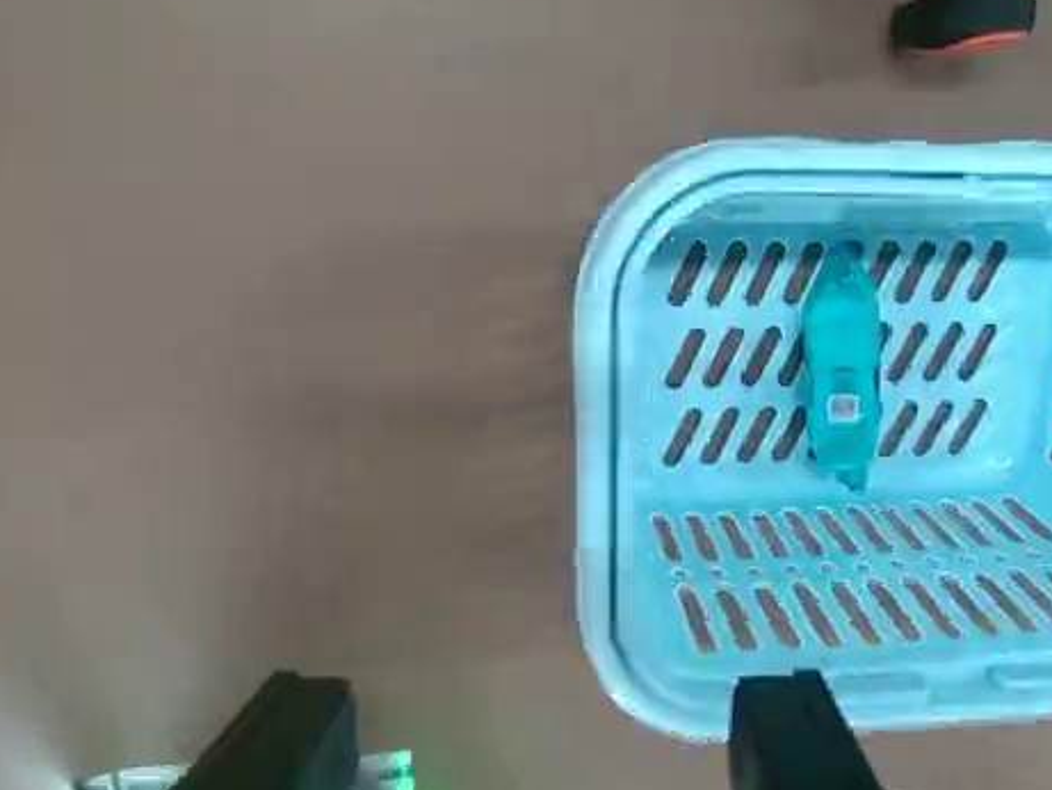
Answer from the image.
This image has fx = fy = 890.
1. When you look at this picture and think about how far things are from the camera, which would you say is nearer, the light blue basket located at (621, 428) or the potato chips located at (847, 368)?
Looks like the light blue basket.
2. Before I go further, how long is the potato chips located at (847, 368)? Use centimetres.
Maybe 13.2 centimetres.
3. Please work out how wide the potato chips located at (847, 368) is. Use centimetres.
4.0 centimetres or so.
